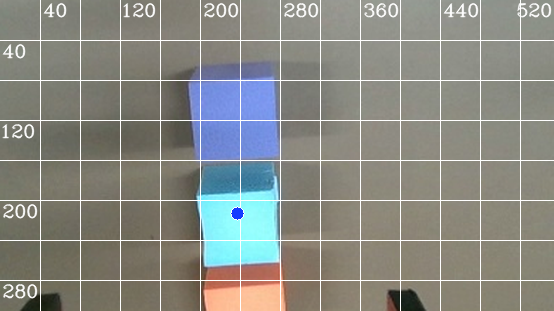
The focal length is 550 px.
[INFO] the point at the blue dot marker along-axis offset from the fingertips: 25.0 cm
